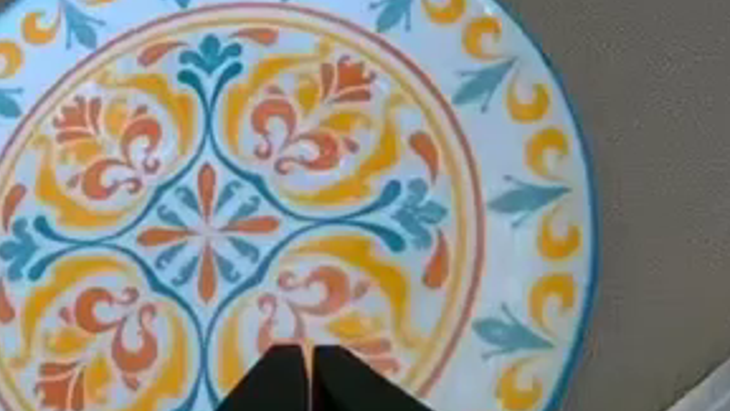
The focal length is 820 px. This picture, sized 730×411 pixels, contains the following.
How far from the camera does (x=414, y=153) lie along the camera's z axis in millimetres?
228

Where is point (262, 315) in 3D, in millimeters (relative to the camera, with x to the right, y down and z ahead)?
(-28, 29, 216)

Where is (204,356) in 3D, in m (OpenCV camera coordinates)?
(-0.043, 0.040, 0.213)

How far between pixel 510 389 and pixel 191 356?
0.082 metres

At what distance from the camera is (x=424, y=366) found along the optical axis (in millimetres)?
204

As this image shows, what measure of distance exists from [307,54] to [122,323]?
0.095 m

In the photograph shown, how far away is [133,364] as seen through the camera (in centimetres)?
21.4

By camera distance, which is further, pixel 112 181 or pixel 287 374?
pixel 112 181

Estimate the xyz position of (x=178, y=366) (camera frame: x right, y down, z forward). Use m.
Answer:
(-0.050, 0.043, 0.213)

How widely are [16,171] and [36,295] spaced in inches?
1.66

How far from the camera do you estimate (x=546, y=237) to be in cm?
21.4

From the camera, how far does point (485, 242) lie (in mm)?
215

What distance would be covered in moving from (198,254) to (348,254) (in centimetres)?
4.2

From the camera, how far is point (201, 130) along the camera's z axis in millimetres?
240

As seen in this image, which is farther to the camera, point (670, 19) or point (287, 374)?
point (670, 19)

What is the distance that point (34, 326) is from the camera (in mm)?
221

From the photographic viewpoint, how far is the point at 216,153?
237mm

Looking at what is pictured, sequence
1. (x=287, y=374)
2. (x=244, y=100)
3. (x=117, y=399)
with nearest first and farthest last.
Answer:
(x=287, y=374)
(x=117, y=399)
(x=244, y=100)

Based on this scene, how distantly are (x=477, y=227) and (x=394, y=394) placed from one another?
134 millimetres

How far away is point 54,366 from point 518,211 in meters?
0.131

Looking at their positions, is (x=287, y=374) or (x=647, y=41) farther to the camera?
(x=647, y=41)

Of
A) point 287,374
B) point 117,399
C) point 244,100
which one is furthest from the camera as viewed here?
point 244,100

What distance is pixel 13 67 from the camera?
251mm
